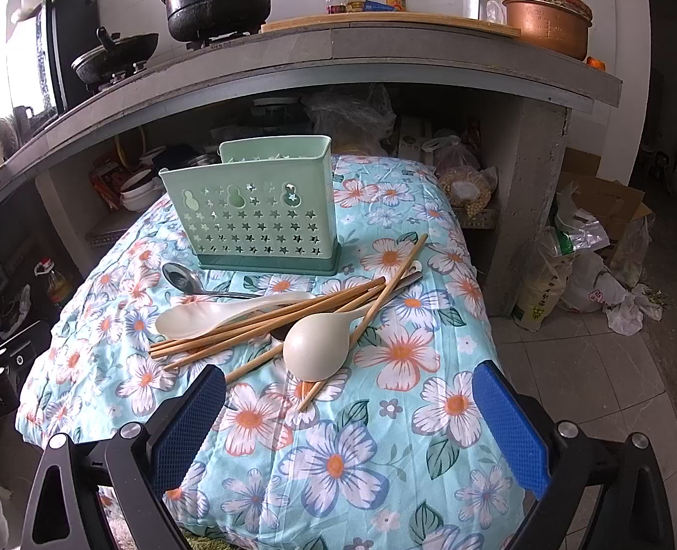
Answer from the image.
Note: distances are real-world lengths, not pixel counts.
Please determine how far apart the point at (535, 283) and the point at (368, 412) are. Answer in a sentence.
The distance of the point at (535, 283) from the point at (368, 412) is about 30.7 in.
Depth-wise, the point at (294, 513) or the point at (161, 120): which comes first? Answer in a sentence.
Depth-wise, of the point at (294, 513) and the point at (161, 120), the nearer is the point at (294, 513).
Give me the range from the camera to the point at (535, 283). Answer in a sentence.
The distance between the lens and the point at (535, 283) is 29.9 in.
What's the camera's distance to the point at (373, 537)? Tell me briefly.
The point at (373, 537) is at a depth of 5.5 in.
